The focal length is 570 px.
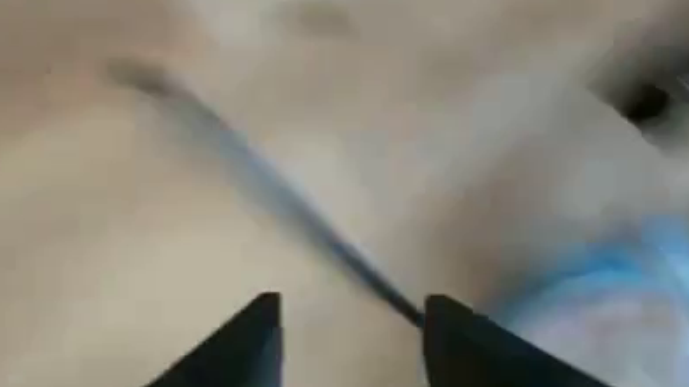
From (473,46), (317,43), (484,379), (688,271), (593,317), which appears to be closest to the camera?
(484,379)

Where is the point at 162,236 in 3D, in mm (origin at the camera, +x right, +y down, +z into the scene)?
(-51, 12, 155)

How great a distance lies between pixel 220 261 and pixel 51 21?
0.08 m

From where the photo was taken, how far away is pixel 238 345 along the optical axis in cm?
7.8

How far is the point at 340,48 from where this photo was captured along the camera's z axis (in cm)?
21.4

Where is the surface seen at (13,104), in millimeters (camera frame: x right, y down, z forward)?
(-88, -24, 146)

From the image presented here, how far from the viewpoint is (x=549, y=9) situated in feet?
0.97

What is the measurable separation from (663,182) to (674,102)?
0.434 feet

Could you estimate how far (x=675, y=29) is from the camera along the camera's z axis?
35.9 cm

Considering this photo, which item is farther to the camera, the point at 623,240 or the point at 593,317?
the point at 623,240

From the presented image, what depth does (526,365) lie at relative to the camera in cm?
7.5

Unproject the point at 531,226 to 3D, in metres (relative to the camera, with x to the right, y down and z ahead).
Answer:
(0.075, 0.013, 0.234)

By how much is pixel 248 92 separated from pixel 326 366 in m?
0.09

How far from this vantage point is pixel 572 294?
23.2 cm

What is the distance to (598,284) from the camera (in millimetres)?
243

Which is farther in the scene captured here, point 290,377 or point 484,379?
point 290,377

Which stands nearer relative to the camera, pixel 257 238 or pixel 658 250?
pixel 257 238

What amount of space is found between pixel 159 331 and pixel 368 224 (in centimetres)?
7.8

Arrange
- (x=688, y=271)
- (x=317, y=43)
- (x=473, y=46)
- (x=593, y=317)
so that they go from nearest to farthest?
(x=317, y=43) < (x=593, y=317) < (x=473, y=46) < (x=688, y=271)

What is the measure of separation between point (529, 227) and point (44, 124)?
17.9cm

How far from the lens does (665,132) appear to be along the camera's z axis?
191 mm

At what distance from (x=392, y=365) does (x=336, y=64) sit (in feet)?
0.35

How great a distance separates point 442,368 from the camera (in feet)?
0.30
